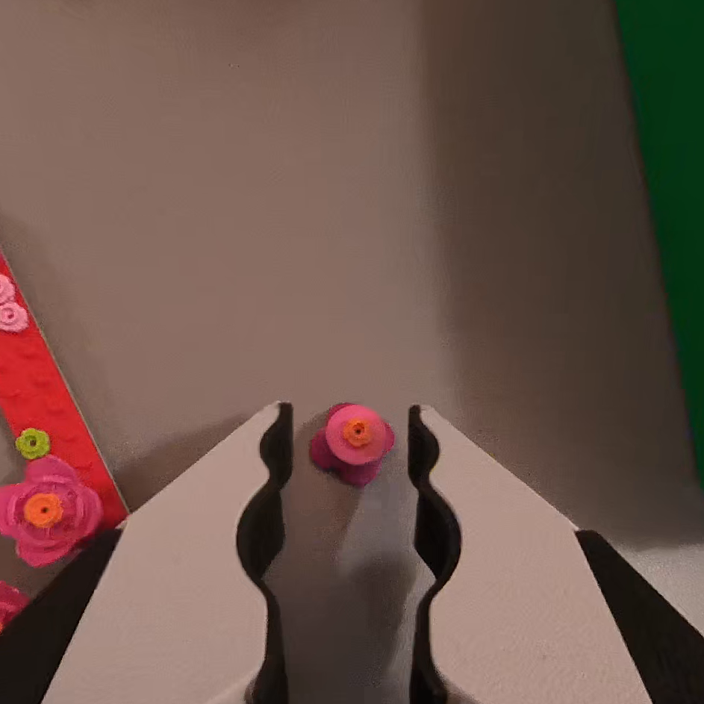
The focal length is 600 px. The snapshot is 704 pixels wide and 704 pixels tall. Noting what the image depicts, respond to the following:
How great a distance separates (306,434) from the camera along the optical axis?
0.553ft

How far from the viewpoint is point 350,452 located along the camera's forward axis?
0.510 feet

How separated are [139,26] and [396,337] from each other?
130 mm

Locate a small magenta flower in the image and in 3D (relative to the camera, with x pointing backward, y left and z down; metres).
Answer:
[351, 443], at (-0.155, 0.000, 0.026)

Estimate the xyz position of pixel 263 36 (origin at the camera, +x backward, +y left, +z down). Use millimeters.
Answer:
(-219, 29, -97)

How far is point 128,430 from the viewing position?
164mm

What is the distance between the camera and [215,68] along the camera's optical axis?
0.212 m

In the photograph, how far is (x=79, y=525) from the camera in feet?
0.434

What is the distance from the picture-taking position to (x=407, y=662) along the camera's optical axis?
0.147 meters

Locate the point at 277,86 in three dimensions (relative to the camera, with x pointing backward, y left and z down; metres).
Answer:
(-0.212, 0.024, -0.080)

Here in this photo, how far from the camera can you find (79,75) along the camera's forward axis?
0.673 ft

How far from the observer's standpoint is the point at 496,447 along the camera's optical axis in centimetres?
17.3
